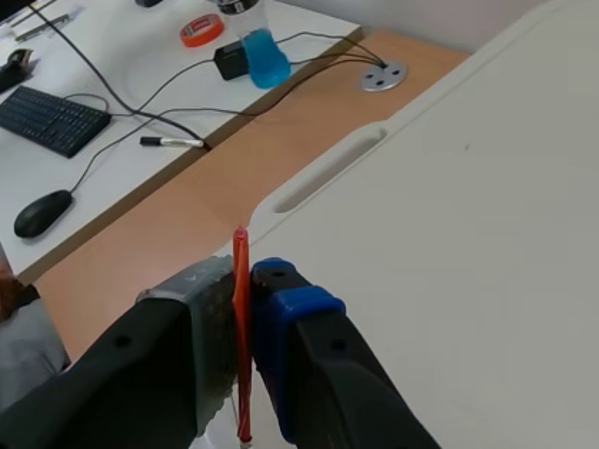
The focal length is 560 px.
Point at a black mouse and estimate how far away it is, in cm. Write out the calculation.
Location: (46, 209)
Opposite edges: (17, 235), (66, 190)
Size in the image = √((66 − 17)² + (235 − 190)²) = 67 px
Actual size ≈ 10.2 cm
Distance from the camera = focal length × actual size / size in the image = 560 × 10.2 / 67 = 85.3 cm
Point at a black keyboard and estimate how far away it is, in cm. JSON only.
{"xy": [62, 126], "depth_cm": 105.8}
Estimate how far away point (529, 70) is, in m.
0.40
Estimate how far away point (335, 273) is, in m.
0.34
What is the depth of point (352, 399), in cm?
7.6
